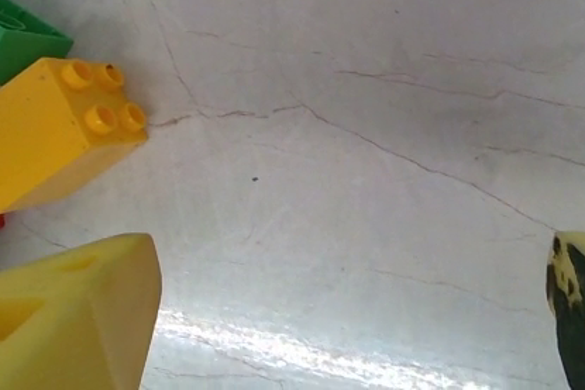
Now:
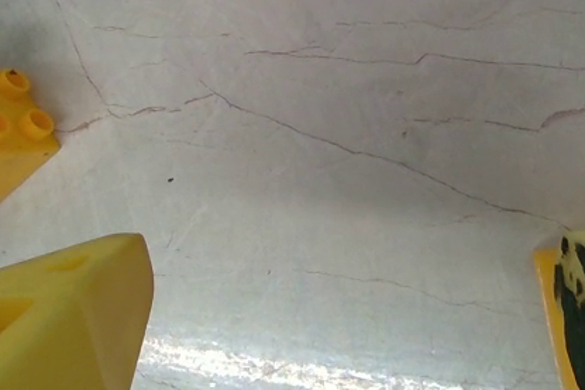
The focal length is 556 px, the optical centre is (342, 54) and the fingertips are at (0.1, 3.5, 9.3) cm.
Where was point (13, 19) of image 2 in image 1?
[107, 14]
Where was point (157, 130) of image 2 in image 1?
[244, 132]
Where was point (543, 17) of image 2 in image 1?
out of view
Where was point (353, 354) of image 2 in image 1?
[414, 345]
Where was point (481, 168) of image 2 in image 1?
[543, 195]
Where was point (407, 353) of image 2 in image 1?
[463, 348]
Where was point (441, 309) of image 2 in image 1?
[497, 312]
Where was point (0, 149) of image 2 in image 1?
[108, 141]
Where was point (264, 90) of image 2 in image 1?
[350, 107]
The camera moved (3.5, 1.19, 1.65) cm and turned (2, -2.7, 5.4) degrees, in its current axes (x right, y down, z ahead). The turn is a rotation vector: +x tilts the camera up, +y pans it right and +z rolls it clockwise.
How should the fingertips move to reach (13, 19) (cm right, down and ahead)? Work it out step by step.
Same point in image 1: (107, 14)
Lens distortion: small
Corrected for the turn = (107, 14) rotated by (-2, 2.7, -5.4) degrees = (136, 55)
Parallax in x = 136 - 13 = 123 px
Pixels from centre = 136 - 342 = -206 px
Depth = (focal length * move right - pixels from centre * move ahead) / parallax = (556 * 3.5 - (-206) * 1.65) / 123 = (1946 - (-339.9)) / 123 = 2285.9 / 123 = 18.6 cm
Right of the camera ~ -11.2 cm
Down from the camera ~ -1.2 cm
From the fingertips = (right, down, depth) - fingertips = (-11.2, -1.2, 18.6) - (0.1, 3.5, 9.3) = (-11.3, -4.7, 9.3) cm
Is that point where the fingertips would close? no
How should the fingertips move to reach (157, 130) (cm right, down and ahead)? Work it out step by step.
Same point in image 1: (244, 132)
Lens distortion: small
Corrected for the turn = (244, 132) rotated by (-2, 2.7, -5.4) degrees = (279, 159)
Parallax in x = 279 - 157 = 122 px
Pixels from centre = 279 - 342 = -63 px
Depth = (focal length * move right - pixels from centre * move ahead) / parallax = (556 * 3.5 - (-63) * 1.65) / 122 = (1946 - (-103.95)) / 122 = 2049.95 / 122 = 16.8 cm
Right of the camera = (x - centre x) * depth / focal length = (157 - 342) * 16.8 / 556 = -5.6 cm
Down from the camera = (y - centre y) * depth / focal length = (130 - 54) * 16.8 / 556 = 2.3 cm
From the fingertips = (right, down, depth) - fingertips = (-5.6, 2.3, 16.8) - (0.1, 3.5, 9.3) = (-5.7, -1.2, 7.5) cm
Is that point where the fingertips would close? no
